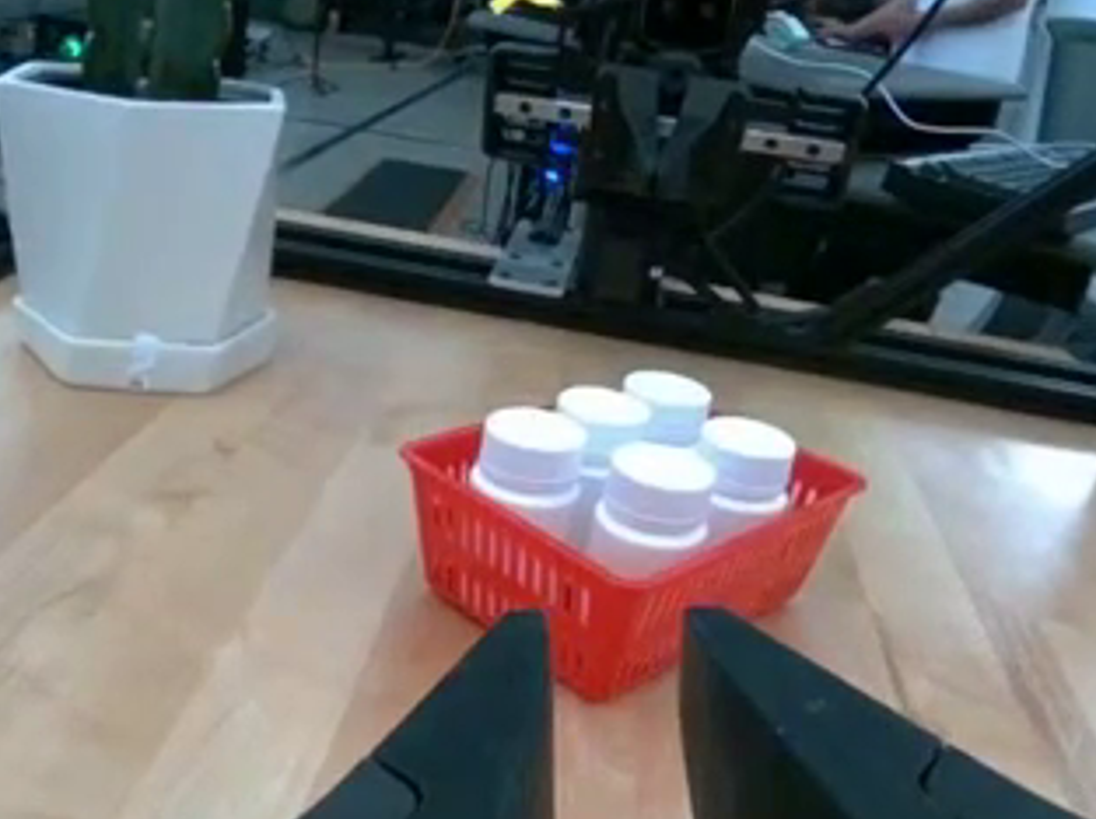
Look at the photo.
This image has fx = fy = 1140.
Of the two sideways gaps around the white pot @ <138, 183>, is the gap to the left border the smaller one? Yes.
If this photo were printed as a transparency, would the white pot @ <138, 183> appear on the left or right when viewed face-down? Right.
